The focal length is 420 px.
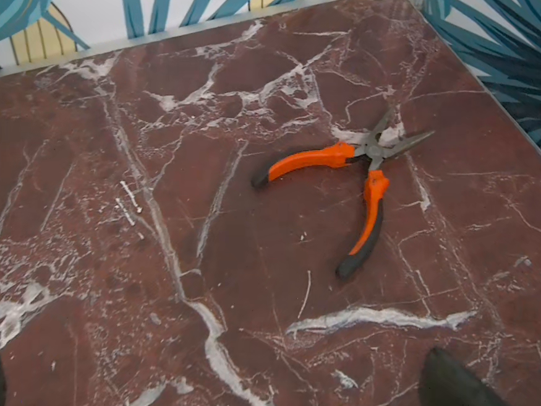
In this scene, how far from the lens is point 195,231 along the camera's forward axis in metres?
0.349

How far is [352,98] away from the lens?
0.424 meters

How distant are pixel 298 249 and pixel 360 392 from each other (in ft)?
0.315

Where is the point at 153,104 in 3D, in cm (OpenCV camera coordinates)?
(-12.3, -9.5, 41.2)

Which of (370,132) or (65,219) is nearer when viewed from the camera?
(65,219)

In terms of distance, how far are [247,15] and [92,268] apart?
1.089 feet

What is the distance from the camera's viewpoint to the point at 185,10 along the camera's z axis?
48.3 centimetres

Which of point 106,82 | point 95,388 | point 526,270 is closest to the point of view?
point 95,388

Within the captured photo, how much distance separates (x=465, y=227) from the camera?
0.363 m

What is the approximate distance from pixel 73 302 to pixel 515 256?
337 millimetres

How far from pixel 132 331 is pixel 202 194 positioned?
0.116m

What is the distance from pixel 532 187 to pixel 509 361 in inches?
5.47

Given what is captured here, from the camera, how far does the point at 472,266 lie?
34.7 centimetres

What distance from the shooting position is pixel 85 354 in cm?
30.1

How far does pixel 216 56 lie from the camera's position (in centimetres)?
44.9

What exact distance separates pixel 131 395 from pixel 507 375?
0.246 m

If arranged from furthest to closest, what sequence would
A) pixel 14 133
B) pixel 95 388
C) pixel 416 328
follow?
1. pixel 14 133
2. pixel 416 328
3. pixel 95 388

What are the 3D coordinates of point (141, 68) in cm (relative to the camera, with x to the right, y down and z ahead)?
(-14.6, -14.0, 43.6)

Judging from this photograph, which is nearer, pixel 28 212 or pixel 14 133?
pixel 28 212

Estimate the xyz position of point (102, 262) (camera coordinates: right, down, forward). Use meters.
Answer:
(-0.137, 0.044, 0.332)

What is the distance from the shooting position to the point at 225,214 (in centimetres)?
35.8

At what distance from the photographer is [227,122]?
1.328 feet
